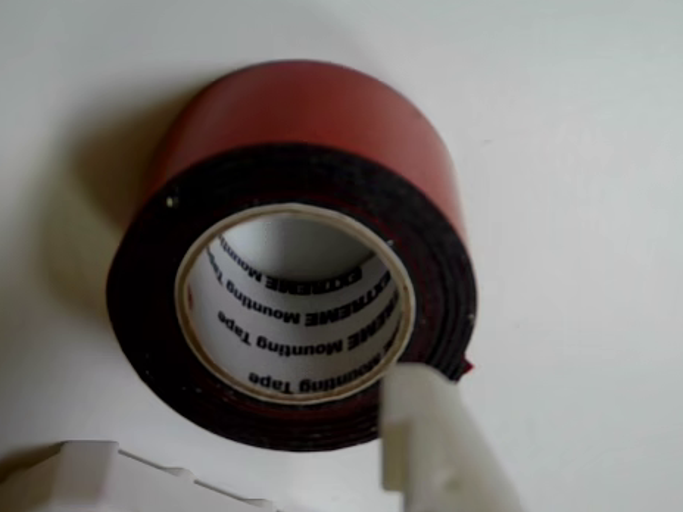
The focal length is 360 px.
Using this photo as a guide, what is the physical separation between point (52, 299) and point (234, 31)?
11.4cm

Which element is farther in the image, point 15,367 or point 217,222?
point 15,367

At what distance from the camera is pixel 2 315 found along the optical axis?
0.424ft

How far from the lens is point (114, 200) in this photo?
12.2cm

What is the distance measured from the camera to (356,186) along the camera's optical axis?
0.089 metres

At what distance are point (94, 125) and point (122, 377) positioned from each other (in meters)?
0.093

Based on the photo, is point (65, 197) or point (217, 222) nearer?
point (217, 222)

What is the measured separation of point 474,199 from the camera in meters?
0.128

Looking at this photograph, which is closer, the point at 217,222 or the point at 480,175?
the point at 217,222

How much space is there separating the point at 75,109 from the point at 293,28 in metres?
0.073

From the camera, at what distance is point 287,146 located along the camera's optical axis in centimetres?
8.5

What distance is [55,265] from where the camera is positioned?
0.414 ft

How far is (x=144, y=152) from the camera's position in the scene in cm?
11.9

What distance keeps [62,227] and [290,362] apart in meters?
0.094

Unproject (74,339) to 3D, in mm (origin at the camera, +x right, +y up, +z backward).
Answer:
(-104, -33, -133)

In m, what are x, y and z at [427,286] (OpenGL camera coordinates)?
(0.022, -0.008, -0.094)

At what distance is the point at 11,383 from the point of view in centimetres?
13.6

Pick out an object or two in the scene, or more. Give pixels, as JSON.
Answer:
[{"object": "red roll", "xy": [302, 131]}]
